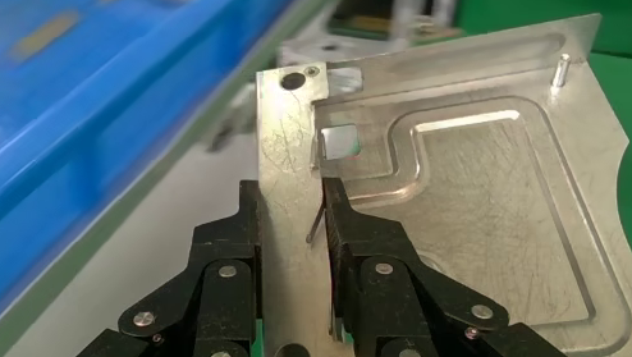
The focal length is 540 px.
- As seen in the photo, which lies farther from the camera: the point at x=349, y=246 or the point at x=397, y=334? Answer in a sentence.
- For the point at x=349, y=246 versus the point at x=397, y=334, the deeper object is the point at x=349, y=246.
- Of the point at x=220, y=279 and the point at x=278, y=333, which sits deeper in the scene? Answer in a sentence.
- Comparing how far the point at x=220, y=279 and the point at x=278, y=333 are from the camera, the farther is the point at x=278, y=333.
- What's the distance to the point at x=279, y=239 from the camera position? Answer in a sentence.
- The point at x=279, y=239 appears at a camera distance of 153 mm.
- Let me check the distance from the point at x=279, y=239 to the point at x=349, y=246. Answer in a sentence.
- Going straight from the point at x=279, y=239 to the point at x=349, y=246 covers 30 mm.
